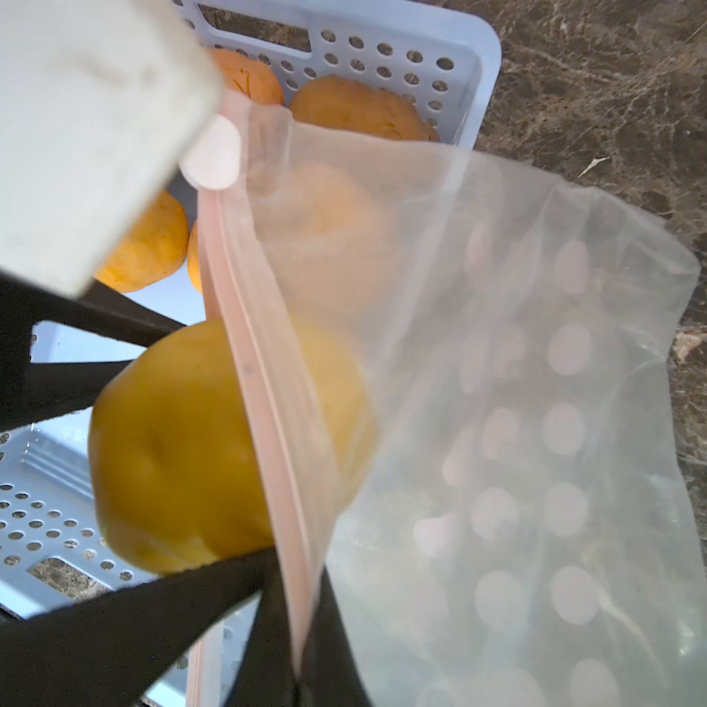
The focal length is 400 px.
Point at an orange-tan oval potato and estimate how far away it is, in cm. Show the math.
Pixel: (339, 104)
Opposite edges: (295, 95), (420, 118)
Apparent size = √((420 - 295)² + (118 - 95)²) = 127 px
Actual size ≈ 6.7 cm
Distance = focal length × actual size / apparent size = 400 × 6.7 / 127 = 21.1 cm
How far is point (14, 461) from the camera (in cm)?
30.4
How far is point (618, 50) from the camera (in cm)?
23.4
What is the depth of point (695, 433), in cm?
22.7
